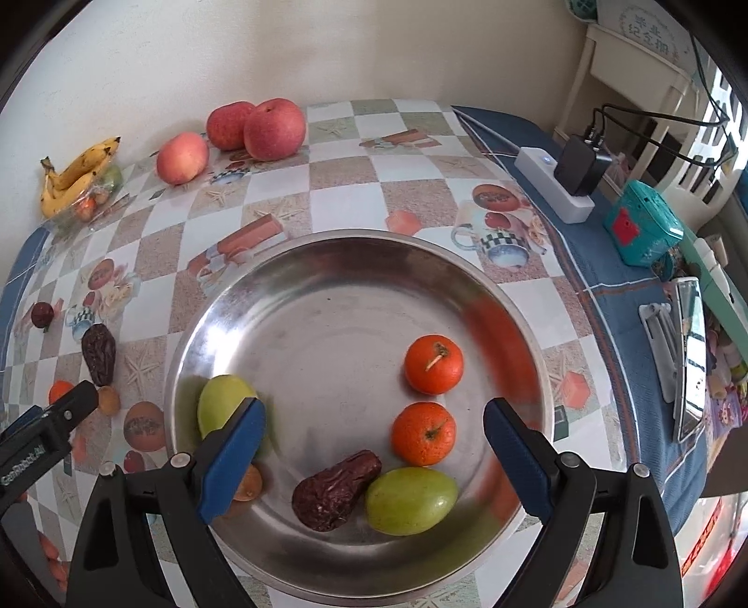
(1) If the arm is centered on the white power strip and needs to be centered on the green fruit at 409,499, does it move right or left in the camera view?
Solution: Left
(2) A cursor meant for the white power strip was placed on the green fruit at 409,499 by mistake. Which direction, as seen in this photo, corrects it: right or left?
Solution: Right
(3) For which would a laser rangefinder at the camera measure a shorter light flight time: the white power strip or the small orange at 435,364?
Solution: The small orange
